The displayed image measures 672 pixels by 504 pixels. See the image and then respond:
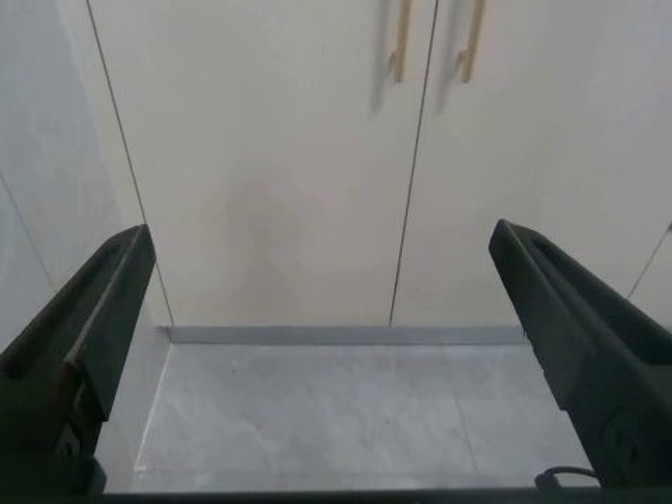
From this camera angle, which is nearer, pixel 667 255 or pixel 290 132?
pixel 290 132

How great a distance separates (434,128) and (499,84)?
0.088 m

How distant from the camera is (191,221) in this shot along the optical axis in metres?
0.656

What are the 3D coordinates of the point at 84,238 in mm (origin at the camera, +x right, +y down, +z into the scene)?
(-315, -17, 541)

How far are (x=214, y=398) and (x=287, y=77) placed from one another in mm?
555

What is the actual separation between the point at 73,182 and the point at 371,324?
0.526 meters

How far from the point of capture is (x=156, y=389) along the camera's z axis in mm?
785

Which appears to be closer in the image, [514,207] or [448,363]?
[514,207]

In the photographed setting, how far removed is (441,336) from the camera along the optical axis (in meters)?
0.921

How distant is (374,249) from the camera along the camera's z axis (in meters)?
0.716

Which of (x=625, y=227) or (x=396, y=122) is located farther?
(x=625, y=227)

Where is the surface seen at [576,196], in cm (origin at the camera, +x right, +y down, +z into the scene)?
(34.0, -7.9, 68.6)

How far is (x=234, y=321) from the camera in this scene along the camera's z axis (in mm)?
784

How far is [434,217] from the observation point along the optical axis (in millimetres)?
688

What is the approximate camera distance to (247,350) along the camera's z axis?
87.5cm

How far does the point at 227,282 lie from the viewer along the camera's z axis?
2.397ft

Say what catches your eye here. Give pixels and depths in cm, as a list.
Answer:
- cabinet doors [434, 154]: 62.6 cm

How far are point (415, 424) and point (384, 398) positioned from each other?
0.069 m
